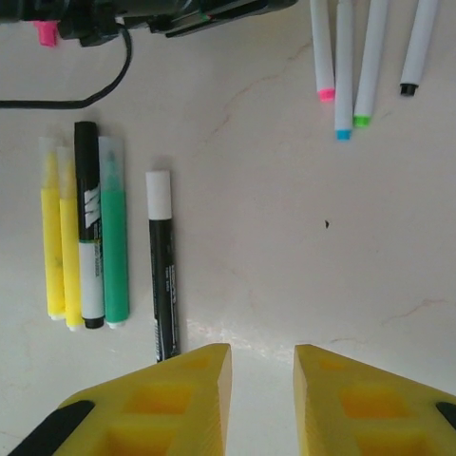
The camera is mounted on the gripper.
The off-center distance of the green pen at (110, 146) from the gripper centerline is 10.1 centimeters to the left.
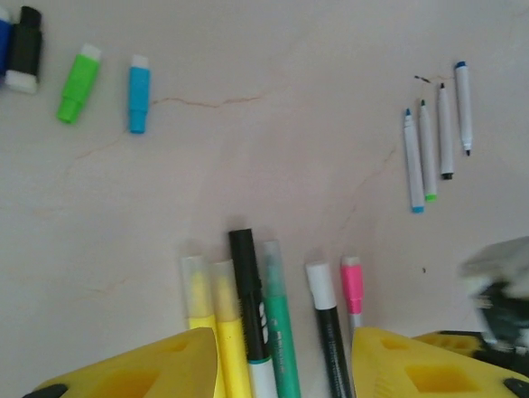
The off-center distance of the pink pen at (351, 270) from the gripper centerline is 5.0 centimeters to the right.
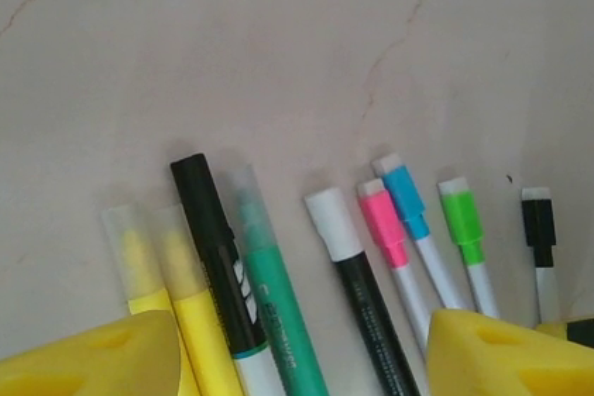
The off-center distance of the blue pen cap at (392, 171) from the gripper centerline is 4.3 centimeters to the right.
